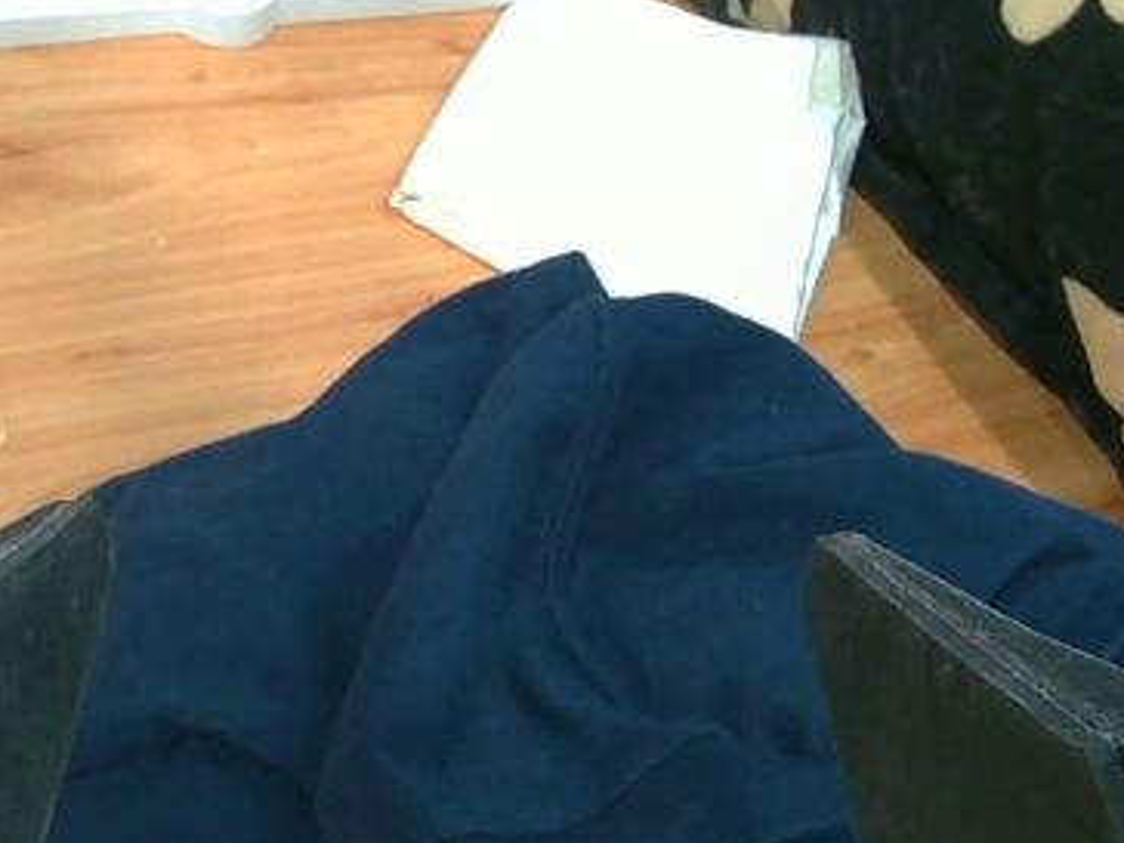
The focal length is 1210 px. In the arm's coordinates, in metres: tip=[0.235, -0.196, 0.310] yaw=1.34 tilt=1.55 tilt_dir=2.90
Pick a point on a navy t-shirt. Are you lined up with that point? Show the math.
Navy t-shirt: pixel (458, 699)
Going straight down, the gripper lands at: (334, 810)
Error right in the picture: about 0.022 m
Error up in the picture: about 0.023 m
Picture right, in the arm's axes = (cos(yaw), sin(yaw)) = (cos(1.34), sin(1.34)) = (0.229, 0.973)
Picture up, in the arm's axes = (-sin(yaw), cos(yaw)) = (-0.973, 0.229)
Move = error right * picture right + error up * picture up = 0.022 * (0.229, 0.973) + 0.023 * (-0.973, 0.229) = (-0.017, 0.027) m
Target = tip + move = (0.235, -0.196) + (-0.017, 0.027) = (0.218, -0.169) m
Distance to move = sqrt((-0.017)^2 + 0.027^2) = 0.032 m
Lined up (within 0.02 m)? 0.032 >= 0.02, so no
